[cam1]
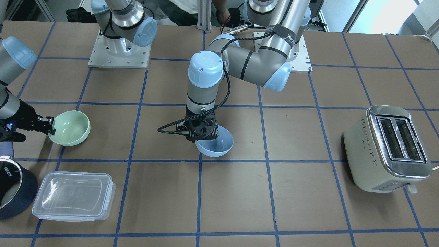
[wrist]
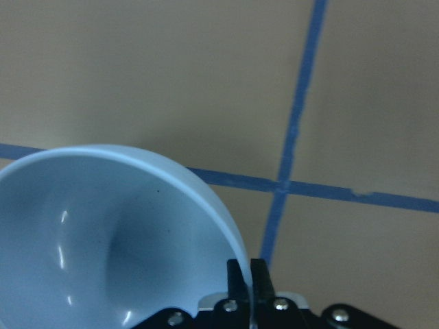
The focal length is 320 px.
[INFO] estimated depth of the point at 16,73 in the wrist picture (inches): 8.6
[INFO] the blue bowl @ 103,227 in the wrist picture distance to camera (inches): 7.7
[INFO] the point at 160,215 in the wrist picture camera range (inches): 7.9
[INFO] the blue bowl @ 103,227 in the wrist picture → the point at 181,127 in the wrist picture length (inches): 3.4
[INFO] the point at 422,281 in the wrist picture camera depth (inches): 10.0
